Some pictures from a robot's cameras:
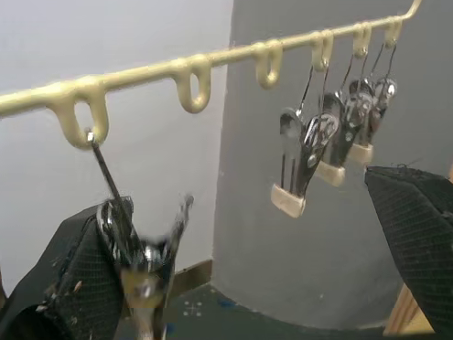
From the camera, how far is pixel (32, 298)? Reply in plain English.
In this image, the depth of pixel (32, 298) is roughly 6.3 cm.
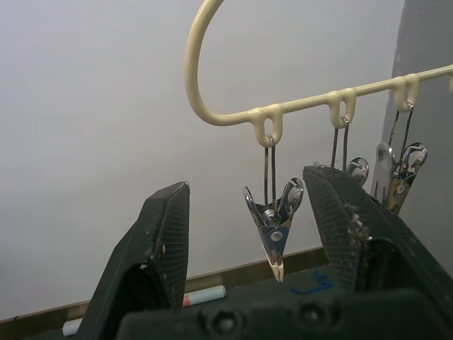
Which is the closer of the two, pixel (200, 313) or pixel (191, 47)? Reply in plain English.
Between pixel (200, 313) and pixel (191, 47), the one more in the foreground is pixel (200, 313).
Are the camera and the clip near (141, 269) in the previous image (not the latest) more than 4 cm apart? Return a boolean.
True
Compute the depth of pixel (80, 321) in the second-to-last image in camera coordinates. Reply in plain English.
Seen from the camera, pixel (80, 321) in the second-to-last image lies at a depth of 7.0 cm.
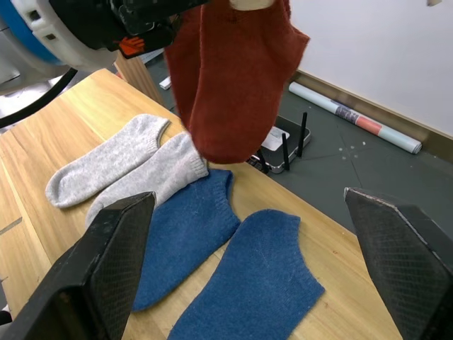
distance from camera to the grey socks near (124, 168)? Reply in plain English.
The estimated depth of the grey socks near (124, 168) from the camera is 35.9 cm.
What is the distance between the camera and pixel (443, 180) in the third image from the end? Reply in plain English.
As far as I can tell, pixel (443, 180) in the third image from the end is 8.4 cm from the camera.
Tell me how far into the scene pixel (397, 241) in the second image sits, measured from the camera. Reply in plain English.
Seen from the camera, pixel (397, 241) in the second image lies at a depth of 6.2 cm.
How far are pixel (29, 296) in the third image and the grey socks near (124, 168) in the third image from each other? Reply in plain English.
Straight-line distance, pixel (29, 296) in the third image to the grey socks near (124, 168) in the third image: 17.0 cm.
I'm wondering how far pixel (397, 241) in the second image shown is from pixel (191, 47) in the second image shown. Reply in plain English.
The estimated distance from pixel (397, 241) in the second image shown to pixel (191, 47) in the second image shown is 8.5 cm.
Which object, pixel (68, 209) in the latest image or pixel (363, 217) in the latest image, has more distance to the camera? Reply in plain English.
Ranking pixel (68, 209) in the latest image and pixel (363, 217) in the latest image by depth, the farther comes out as pixel (68, 209) in the latest image.
